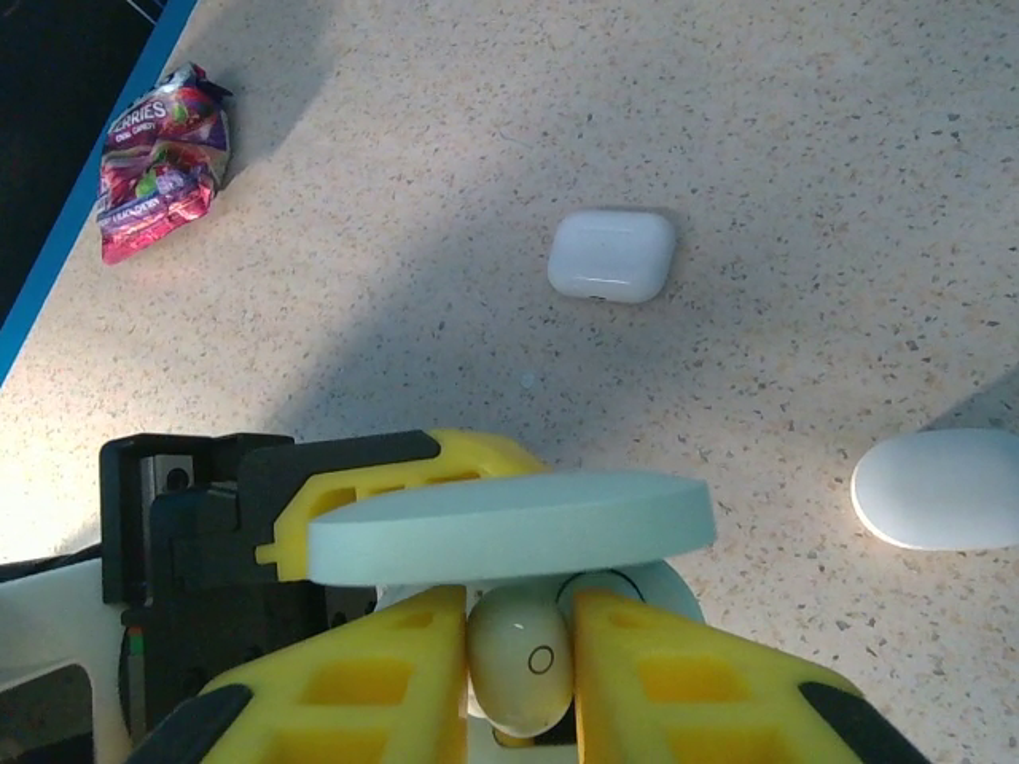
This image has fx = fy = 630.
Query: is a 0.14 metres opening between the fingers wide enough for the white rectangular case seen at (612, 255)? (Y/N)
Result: Y.
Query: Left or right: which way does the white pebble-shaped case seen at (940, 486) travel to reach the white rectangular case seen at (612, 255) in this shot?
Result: Left.
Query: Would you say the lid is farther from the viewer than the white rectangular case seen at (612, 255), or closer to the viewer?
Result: Closer.
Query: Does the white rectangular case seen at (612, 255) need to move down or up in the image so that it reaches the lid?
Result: Down.
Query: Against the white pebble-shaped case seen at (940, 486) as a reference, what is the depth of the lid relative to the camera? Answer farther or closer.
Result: Closer.
